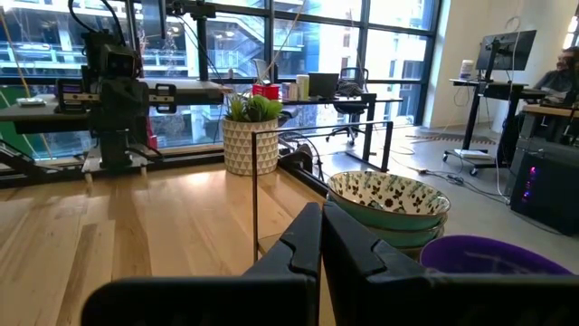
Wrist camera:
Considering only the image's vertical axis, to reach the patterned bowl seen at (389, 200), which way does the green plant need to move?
down
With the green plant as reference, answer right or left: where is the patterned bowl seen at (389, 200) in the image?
right
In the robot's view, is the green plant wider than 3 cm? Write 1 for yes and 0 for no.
1
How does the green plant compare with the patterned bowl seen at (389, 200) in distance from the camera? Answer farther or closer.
farther
